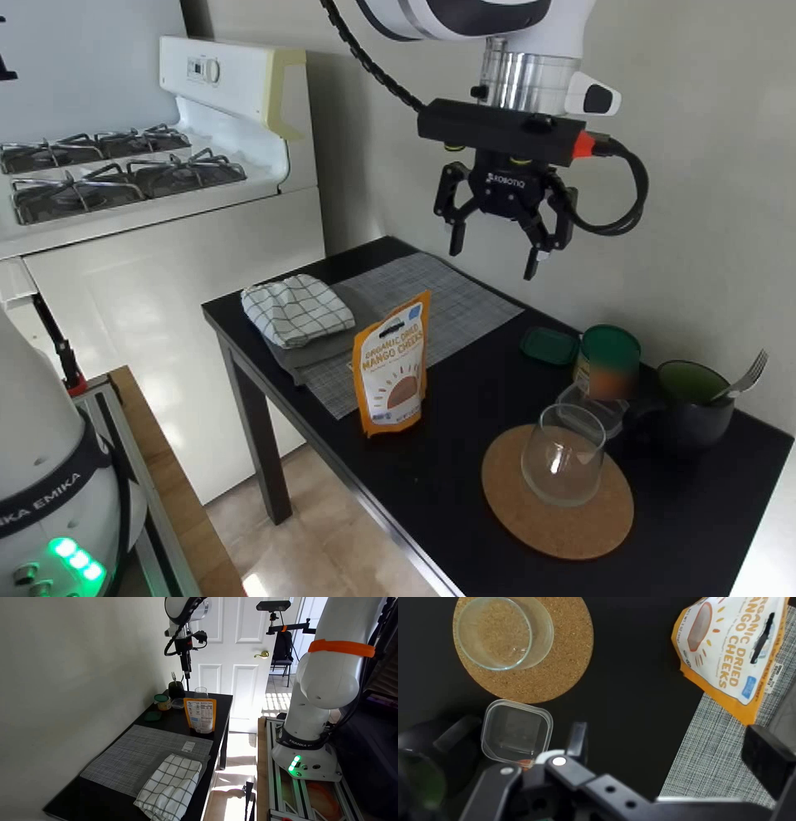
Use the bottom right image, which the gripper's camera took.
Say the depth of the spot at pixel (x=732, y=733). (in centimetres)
The depth is 43.6 cm.
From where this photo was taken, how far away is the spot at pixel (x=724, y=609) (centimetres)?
Close to 28.8 cm.
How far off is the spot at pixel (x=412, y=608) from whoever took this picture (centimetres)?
That's 38.4 cm.
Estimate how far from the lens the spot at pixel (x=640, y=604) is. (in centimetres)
The spot at pixel (x=640, y=604) sits about 38.2 cm away.
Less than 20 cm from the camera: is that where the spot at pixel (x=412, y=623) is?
no
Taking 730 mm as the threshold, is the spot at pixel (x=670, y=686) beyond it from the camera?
no
